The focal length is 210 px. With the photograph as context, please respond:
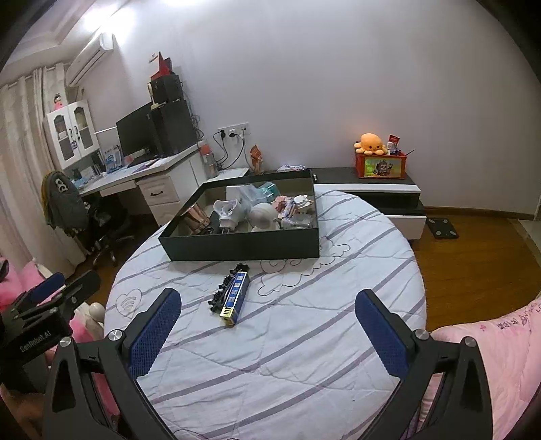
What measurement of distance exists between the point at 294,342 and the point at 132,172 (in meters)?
1.560

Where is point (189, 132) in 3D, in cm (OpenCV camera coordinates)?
(-56.2, -73.2, 133.4)

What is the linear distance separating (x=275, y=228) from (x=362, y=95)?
1295 millimetres

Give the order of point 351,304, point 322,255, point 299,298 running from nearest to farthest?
1. point 351,304
2. point 299,298
3. point 322,255

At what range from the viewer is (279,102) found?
3.992ft

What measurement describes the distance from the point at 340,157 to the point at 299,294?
1343 millimetres

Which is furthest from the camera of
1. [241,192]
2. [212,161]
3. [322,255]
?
[212,161]

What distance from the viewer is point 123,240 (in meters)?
1.798

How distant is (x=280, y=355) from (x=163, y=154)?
144.8cm

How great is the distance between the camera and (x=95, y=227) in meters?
1.418

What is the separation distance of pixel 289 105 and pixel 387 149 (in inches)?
28.15

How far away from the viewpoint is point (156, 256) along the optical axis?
0.392 metres

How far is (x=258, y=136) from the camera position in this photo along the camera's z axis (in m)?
1.398

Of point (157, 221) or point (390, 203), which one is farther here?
point (157, 221)

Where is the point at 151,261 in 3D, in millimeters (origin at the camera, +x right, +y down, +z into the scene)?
(-236, 61, 378)

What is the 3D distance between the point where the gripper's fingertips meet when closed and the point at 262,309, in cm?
14.5

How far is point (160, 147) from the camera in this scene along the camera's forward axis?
122.1 centimetres

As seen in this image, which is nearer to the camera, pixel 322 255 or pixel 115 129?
pixel 322 255

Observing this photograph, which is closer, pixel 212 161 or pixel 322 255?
pixel 322 255

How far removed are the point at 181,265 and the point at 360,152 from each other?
1.177m

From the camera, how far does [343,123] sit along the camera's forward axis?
1.209 metres

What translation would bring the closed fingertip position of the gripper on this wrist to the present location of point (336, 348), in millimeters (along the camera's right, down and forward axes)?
(76, 90, 64)

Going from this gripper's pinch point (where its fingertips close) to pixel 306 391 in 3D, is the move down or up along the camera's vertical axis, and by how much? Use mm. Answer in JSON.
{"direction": "down", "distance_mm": 122}

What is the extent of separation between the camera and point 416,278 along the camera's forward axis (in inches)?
9.37

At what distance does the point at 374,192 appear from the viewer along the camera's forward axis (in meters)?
1.069

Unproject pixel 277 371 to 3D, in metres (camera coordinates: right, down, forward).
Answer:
(0.011, 0.147, 0.186)

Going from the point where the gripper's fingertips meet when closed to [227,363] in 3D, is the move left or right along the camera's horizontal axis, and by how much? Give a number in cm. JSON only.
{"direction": "left", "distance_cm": 4.5}
